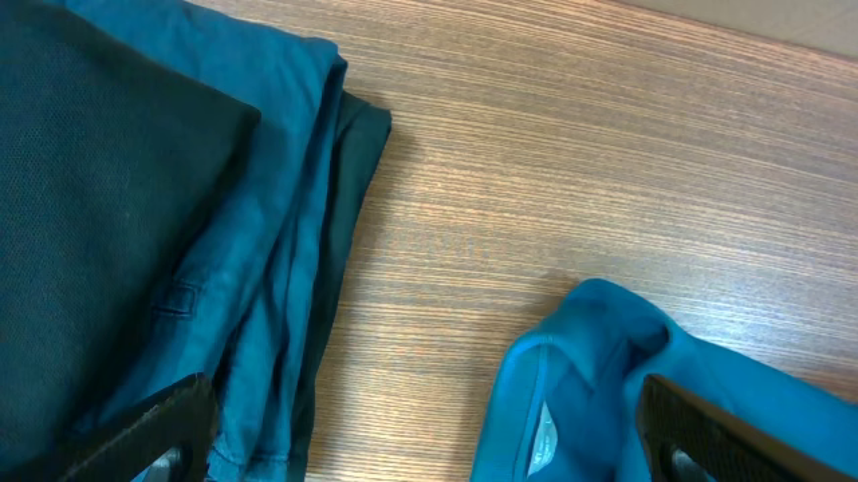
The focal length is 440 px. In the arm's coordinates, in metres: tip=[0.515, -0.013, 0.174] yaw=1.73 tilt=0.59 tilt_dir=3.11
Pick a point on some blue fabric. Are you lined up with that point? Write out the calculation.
Blue fabric: at (577, 367)
Spot straight below the gripper: (392, 329)
Gap right in the picture ≈ 0.107 m
Gap up in the picture ≈ -0.020 m
Picture right, in the arm's axes = (cos(yaw), sin(yaw)) = (cos(1.73), sin(1.73)) = (-0.159, 0.987)
Picture up, in the arm's axes = (-sin(yaw), cos(yaw)) = (-0.987, -0.159)
Move = gap right × picture right + gap up × picture up = 0.107 × (-0.159, 0.987) + (-0.020) × (-0.987, -0.159) = (0.003, 0.109) m
Goal = tip + move = (0.515, -0.013) + (0.003, 0.109) = (0.518, 0.096) m
Length of the move = √(0.003² + 0.109²) = 0.109 m
Lined up (within 0.02 m)? 0.109 ≥ 0.02, so no
